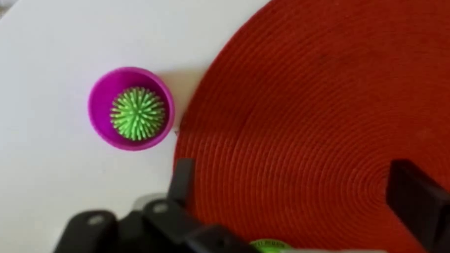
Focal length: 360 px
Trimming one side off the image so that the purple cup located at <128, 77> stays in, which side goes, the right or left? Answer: right
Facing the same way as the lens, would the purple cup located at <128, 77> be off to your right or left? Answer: left
